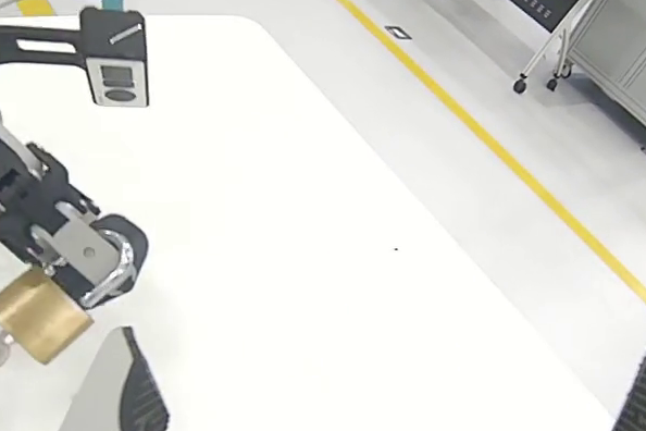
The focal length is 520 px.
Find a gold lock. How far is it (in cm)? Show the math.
Location: (28, 309)
Edges: (8, 286), (69, 344)
Span in the image = sqrt((69 - 8)^2 + (344 - 286)^2) = 84 px
True span ≈ 4.4 cm
Distance from the camera = focal length * true span / span in the image = 520 * 4.4 / 84 = 27.2 cm
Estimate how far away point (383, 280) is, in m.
0.49
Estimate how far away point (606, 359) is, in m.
1.67
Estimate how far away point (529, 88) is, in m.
2.83
